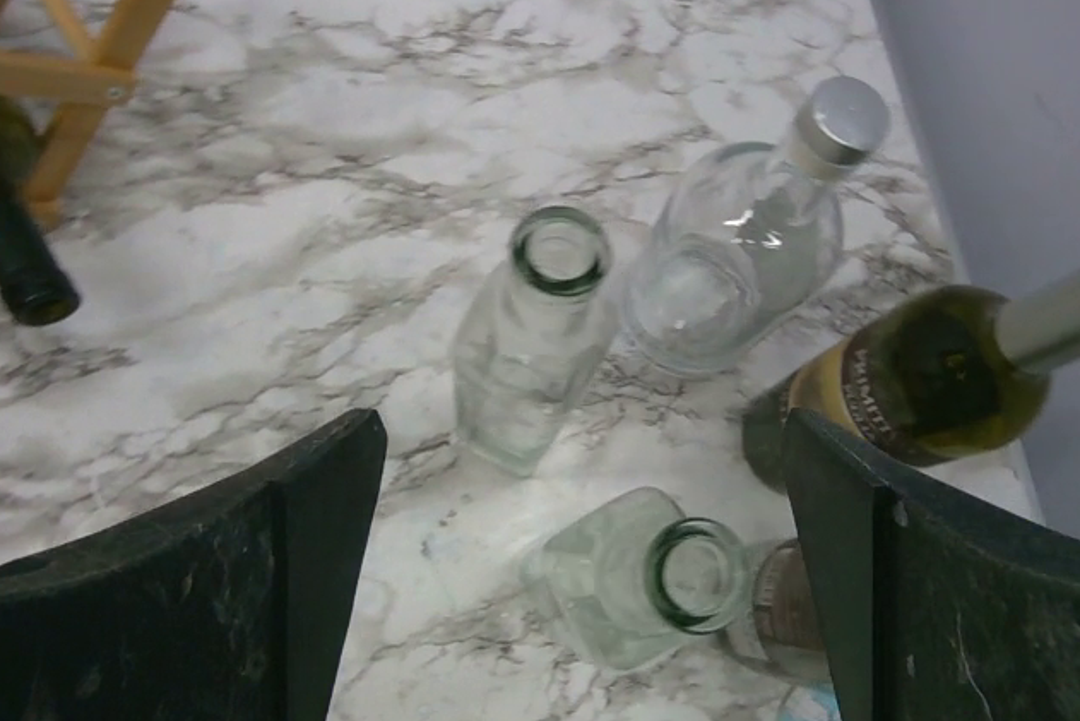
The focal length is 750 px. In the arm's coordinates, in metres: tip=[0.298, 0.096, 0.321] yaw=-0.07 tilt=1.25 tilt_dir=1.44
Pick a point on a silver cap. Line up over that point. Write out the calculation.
Silver cap: at (841, 120)
Spot straight below the gripper: (520, 553)
Gap right in the picture: about 0.105 m
Gap up in the picture: about 0.139 m
Picture right, in the arm's axes = (cos(yaw), sin(yaw)) = (cos(-0.07), sin(-0.07)) = (0.998, -0.070)
Picture up, in the arm's axes = (-sin(yaw), cos(yaw)) = (0.070, 0.998)
Move = gap right * picture right + gap up * picture up = 0.105 * (0.998, -0.070) + 0.139 * (0.070, 0.998) = (0.115, 0.131) m
Goal = tip + move = (0.298, 0.096) + (0.115, 0.131) = (0.413, 0.227) m
Length of the move = sqrt(0.115^2 + 0.131^2) = 0.174 m
Lined up before moving (within 0.02 m)? 0.174 >= 0.02, so no
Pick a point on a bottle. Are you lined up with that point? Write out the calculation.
Bottle: at (745, 250)
Spot straight below the gripper: (520, 553)
Gap right in the picture: about 0.095 m
Gap up in the picture: about 0.127 m
Picture right, in the arm's axes = (cos(yaw), sin(yaw)) = (cos(-0.07), sin(-0.07)) = (0.998, -0.070)
Picture up, in the arm's axes = (-sin(yaw), cos(yaw)) = (0.070, 0.998)
Move = gap right * picture right + gap up * picture up = 0.095 * (0.998, -0.070) + 0.127 * (0.070, 0.998) = (0.104, 0.120) m
Goal = tip + move = (0.298, 0.096) + (0.104, 0.120) = (0.402, 0.216) m
Length of the move = sqrt(0.104^2 + 0.120^2) = 0.159 m
Lined up (within 0.02 m)? 0.159 >= 0.02, so no
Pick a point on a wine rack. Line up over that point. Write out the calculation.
Wine rack: at (86, 79)
Spot straight below the gripper: (520, 553)
Gap right in the picture: about -0.233 m
Gap up in the picture: about 0.218 m
Picture right, in the arm's axes = (cos(yaw), sin(yaw)) = (cos(-0.07), sin(-0.07)) = (0.998, -0.070)
Picture up, in the arm's axes = (-sin(yaw), cos(yaw)) = (0.070, 0.998)
Move = gap right * picture right + gap up * picture up = -0.233 * (0.998, -0.070) + 0.218 * (0.070, 0.998) = (-0.217, 0.234) m
Goal = tip + move = (0.298, 0.096) + (-0.217, 0.234) = (0.081, 0.330) m
Length of the move = sqrt((-0.217)^2 + 0.234^2) = 0.319 m
Lined up before moving (within 0.02 m)? 0.319 >= 0.02, so no
